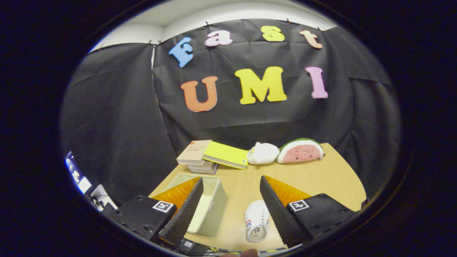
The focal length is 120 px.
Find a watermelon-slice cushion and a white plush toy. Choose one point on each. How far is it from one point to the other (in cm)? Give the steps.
Watermelon-slice cushion: pixel (301, 151), depth ≈ 53.2 cm
White plush toy: pixel (262, 152), depth ≈ 58.5 cm
Difference in the image plane ≈ 21.0 cm
Depth difference = 58.5 - 53.2 = 5.3 cm
Distance = √(difference in the image plane² + depth difference²) = √(21.0² + 5.3²) = 21.7 cm
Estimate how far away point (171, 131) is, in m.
0.96
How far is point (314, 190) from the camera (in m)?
0.33
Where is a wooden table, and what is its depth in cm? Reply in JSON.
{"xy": [321, 178], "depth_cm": 38.6}
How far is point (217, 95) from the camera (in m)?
0.81
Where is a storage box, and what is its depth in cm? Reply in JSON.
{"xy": [209, 205], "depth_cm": 25.5}
